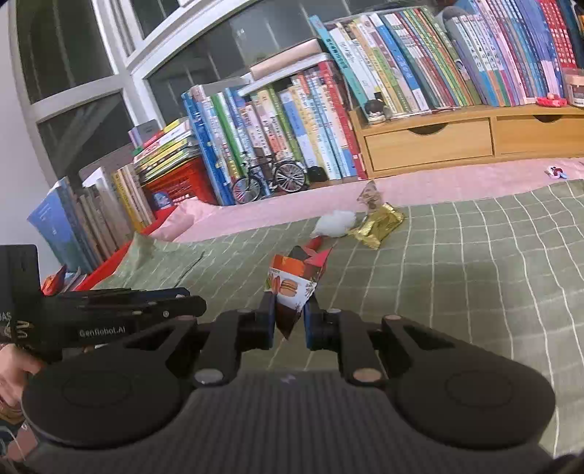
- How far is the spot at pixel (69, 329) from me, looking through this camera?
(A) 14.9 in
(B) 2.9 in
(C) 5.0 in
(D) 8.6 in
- (C)
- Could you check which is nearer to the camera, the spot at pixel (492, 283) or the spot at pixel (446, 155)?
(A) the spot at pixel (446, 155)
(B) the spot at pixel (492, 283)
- (B)
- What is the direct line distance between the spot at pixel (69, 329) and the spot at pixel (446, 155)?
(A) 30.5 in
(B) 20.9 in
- (B)
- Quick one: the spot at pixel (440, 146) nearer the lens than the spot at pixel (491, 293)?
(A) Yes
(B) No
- (B)
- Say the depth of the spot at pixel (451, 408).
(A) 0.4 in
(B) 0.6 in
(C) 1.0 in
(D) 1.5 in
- (D)
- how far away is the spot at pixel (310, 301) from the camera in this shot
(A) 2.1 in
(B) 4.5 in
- (B)
